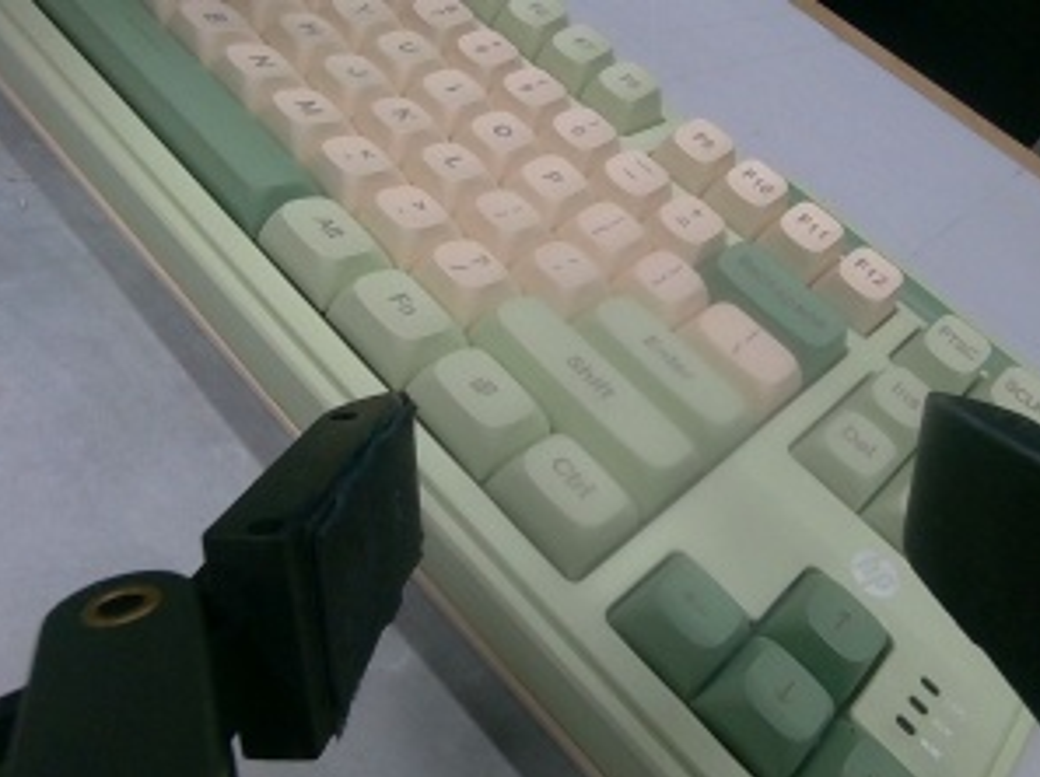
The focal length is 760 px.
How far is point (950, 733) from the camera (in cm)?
13.0
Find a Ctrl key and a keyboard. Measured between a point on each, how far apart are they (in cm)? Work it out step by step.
Ctrl key: at (558, 491), depth: about 12.8 cm
Keyboard: at (421, 197), depth: about 16.3 cm
Difference in the image plane: about 6.7 cm
Depth difference = 16.3 - 12.8 = 3.5 cm
Straight-line distance = sqrt(difference in the image plane^2 + depth difference^2) = sqrt(6.7^2 + 3.5^2) = 7.6 cm
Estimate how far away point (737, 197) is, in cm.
19.5
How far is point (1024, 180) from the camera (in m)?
0.369
